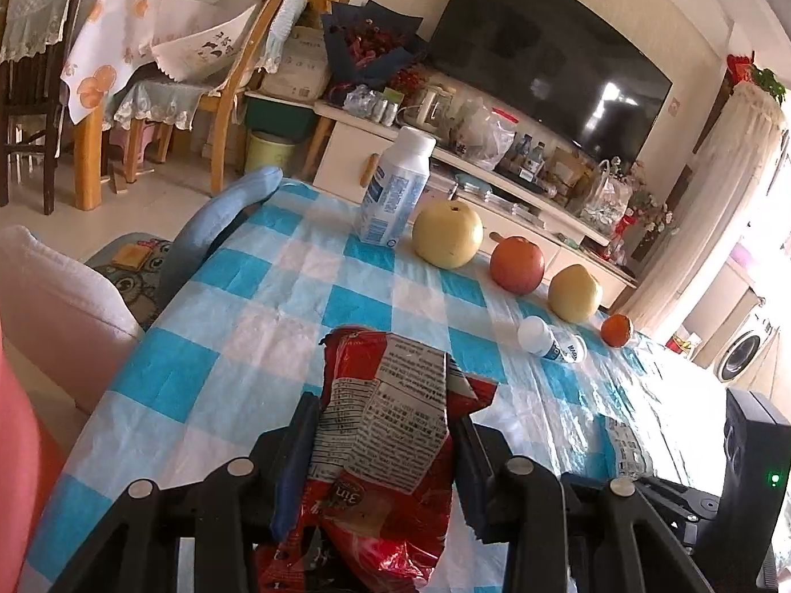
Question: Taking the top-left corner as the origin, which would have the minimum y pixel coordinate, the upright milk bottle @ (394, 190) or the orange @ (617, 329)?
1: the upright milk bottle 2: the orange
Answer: 1

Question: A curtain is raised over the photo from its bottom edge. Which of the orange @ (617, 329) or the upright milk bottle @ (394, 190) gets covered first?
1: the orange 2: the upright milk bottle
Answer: 1

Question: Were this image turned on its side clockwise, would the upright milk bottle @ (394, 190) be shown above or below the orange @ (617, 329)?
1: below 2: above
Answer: 2

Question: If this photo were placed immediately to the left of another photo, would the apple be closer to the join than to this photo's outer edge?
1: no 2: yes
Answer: 2

